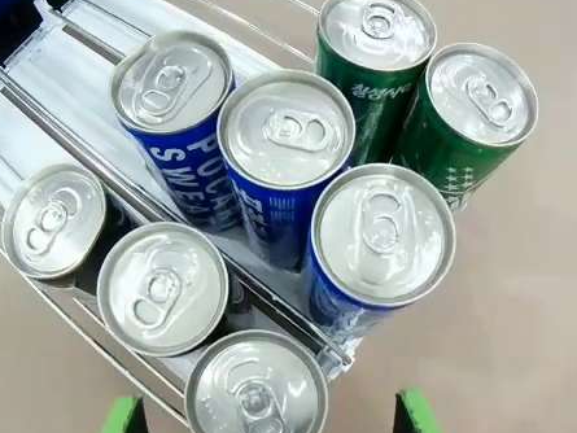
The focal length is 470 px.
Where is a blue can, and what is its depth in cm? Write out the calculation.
Pixel: (285, 126)
Edge pixels: (218, 135), (326, 185)
Size in pixels = √((326 - 218)² + (185 - 135)²) = 119 px
True size ≈ 4.4 cm
Depth = focal length × true size / size in pixels = 470 × 4.4 / 119 = 17.4 cm
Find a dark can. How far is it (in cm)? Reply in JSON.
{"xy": [64, 223], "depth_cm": 18.1}
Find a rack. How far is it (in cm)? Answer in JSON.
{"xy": [31, 119], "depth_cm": 33.2}
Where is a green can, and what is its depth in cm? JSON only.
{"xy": [375, 33], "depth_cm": 17.9}
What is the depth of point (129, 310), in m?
0.172
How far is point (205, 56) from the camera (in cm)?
18.1
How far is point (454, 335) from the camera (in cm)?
28.9
